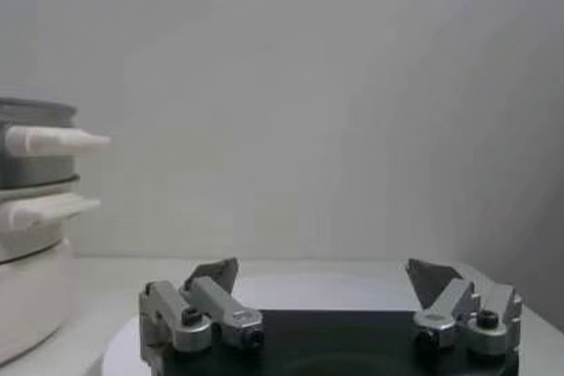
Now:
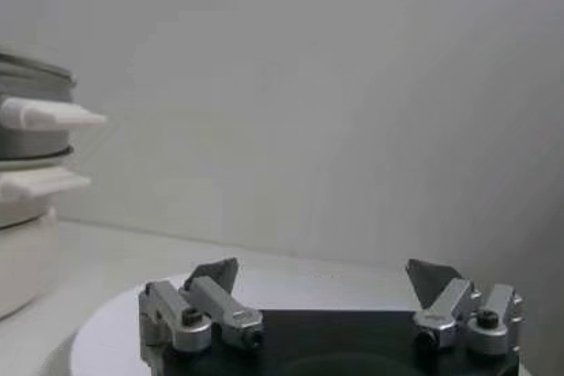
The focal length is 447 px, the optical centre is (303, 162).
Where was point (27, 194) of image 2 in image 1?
[40, 218]
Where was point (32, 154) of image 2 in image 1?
[40, 181]
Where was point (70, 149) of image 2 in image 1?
[77, 176]
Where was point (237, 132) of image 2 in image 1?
[238, 144]
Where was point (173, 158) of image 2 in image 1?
[178, 179]
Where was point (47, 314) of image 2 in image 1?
[73, 342]
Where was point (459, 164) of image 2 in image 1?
[462, 145]
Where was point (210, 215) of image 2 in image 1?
[222, 231]
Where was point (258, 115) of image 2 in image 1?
[256, 124]
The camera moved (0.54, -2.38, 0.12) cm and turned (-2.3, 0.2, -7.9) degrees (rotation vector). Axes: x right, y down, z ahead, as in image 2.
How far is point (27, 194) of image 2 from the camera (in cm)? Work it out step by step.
Same point in image 1: (40, 218)
Lens distortion: small
Without the rotation = (40, 218) rotated by (2.3, -0.2, 7.9) degrees = (35, 163)
Shift in y = 163 - 194 = -31 px
Pixels from centre = 163 - 162 = 1 px
Depth = (focal length * move down - pixels from centre * move ahead) / shift = (447 * (-2.38) - 1 * 0.12) / (-31) = (-1063.86 - 0.12) / (-31) = -1063.98 / (-31) = 34.3 cm
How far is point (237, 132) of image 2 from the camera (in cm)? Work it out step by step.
Same point in image 1: (238, 144)
Lens distortion: small
Without the rotation = (238, 144) rotated by (2.3, -0.2, 7.9) degrees = (241, 117)
Shift in y = 117 - 132 = -15 px
Pixels from centre = 117 - 162 = -45 px
Depth = (focal length * move down - pixels from centre * move ahead) / shift = (447 * (-2.38) - (-45) * 0.12) / (-15) = (-1063.86 - (-5.4)) / (-15) = -1058.46 / (-15) = 70.6 cm
